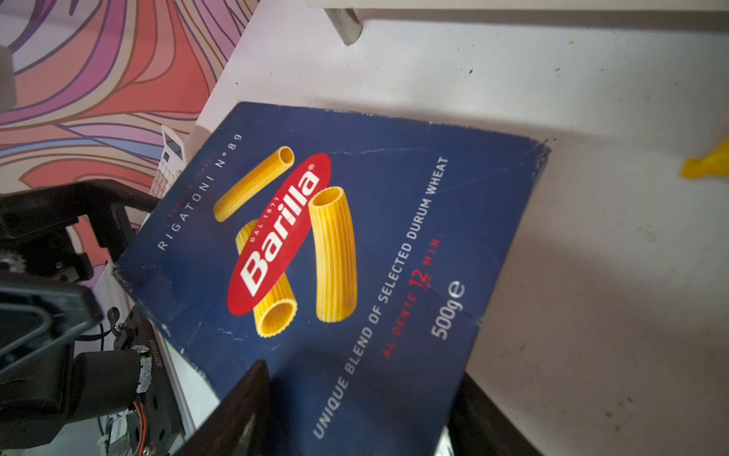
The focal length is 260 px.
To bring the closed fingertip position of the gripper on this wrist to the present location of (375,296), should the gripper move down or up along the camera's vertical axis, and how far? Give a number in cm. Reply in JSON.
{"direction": "up", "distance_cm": 2.6}

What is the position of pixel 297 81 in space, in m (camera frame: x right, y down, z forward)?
(-0.065, -0.171, 0.320)

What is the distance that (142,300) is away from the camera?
0.460 feet

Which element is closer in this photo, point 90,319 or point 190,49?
point 90,319

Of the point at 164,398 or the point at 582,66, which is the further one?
the point at 164,398

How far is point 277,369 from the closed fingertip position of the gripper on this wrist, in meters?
0.03

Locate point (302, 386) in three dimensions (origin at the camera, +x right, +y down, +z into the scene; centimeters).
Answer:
(-1.7, 5.3, 9.1)

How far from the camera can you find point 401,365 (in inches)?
3.24

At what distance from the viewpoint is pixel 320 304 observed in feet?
0.34

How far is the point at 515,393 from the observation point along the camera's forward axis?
134mm

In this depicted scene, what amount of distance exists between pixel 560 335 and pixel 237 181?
198 millimetres

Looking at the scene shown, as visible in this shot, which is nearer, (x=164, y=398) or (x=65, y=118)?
(x=164, y=398)

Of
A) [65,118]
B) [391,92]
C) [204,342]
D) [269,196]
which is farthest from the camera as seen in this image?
[65,118]

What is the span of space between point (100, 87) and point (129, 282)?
1.473 ft

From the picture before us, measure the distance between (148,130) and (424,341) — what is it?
0.59 m

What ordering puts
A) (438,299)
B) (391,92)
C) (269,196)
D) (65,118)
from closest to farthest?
1. (438,299)
2. (269,196)
3. (391,92)
4. (65,118)

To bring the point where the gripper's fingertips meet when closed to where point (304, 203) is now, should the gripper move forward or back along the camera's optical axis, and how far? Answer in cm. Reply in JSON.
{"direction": "forward", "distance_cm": 3.7}

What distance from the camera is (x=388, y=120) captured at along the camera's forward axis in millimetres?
137

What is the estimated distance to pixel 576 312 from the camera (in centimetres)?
13.0

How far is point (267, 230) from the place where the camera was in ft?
0.44

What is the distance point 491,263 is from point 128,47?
0.59 m

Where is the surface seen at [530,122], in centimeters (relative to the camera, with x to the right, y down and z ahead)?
(11.7, -6.3, 16.4)

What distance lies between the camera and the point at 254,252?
13.0 centimetres

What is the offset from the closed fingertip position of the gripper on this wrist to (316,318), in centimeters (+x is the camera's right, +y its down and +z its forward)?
(-1.2, -1.7, 0.6)

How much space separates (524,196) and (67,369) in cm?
39.4

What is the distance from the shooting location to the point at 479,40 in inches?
7.86

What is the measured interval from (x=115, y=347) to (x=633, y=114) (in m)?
0.58
